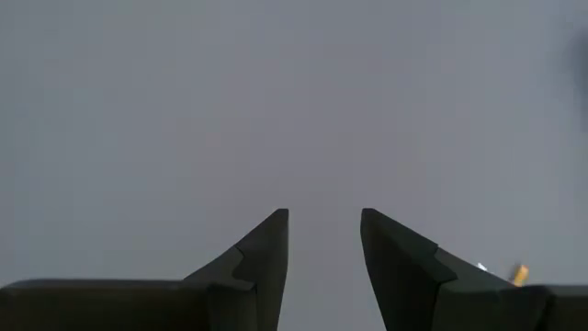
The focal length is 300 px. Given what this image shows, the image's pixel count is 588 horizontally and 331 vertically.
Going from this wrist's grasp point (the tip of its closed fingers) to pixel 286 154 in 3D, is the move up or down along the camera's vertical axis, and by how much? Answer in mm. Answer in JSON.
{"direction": "up", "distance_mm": 29}

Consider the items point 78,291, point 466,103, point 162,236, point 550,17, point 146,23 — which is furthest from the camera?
point 550,17

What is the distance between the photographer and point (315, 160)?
21.0cm

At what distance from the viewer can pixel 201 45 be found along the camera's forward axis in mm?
209

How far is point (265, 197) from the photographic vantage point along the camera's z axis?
0.200 m

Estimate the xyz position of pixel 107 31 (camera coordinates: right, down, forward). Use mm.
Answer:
(-128, -92, 199)

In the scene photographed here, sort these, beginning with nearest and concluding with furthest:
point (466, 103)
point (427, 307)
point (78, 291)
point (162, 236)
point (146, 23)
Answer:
1. point (78, 291)
2. point (427, 307)
3. point (162, 236)
4. point (146, 23)
5. point (466, 103)

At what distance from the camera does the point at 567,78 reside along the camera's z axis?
0.266m

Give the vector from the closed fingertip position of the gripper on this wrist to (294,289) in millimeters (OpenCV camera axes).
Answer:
(-12, 59, 84)

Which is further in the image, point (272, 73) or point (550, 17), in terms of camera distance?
point (550, 17)

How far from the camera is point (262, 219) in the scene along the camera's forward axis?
0.197 meters

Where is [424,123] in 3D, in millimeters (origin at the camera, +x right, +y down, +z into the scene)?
(99, -35, 231)

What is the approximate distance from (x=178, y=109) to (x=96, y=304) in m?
0.181

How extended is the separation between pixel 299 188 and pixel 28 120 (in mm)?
174

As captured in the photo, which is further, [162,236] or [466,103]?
[466,103]

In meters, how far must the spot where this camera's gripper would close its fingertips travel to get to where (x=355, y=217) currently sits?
0.104

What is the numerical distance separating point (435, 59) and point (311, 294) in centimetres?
20.8

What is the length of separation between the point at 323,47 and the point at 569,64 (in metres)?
0.232

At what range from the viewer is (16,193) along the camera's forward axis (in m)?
0.174

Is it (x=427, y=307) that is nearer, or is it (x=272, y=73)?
(x=427, y=307)

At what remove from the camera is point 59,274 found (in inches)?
6.71

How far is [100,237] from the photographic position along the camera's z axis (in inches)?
7.00

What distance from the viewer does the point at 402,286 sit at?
7.3cm

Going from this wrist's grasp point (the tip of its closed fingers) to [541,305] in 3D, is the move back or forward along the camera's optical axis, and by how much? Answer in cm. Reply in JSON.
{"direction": "back", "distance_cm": 7.3}

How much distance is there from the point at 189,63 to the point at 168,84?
0.020 m

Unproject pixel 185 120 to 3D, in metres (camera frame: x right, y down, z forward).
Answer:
(-0.075, -0.032, 0.198)

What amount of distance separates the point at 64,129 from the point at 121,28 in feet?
0.254
